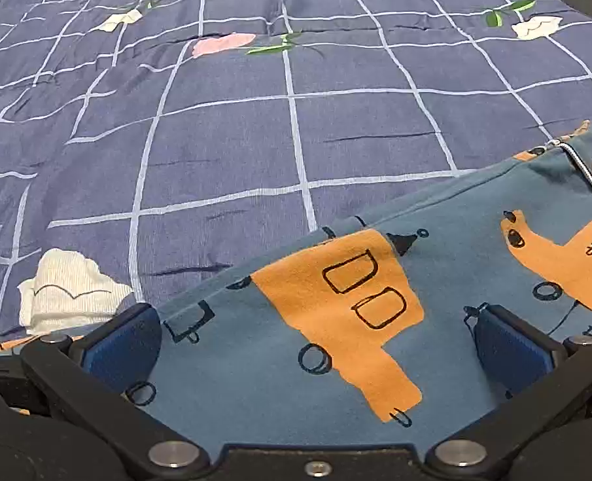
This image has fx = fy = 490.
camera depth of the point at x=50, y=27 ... 38.3 cm
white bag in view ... no
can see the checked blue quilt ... yes
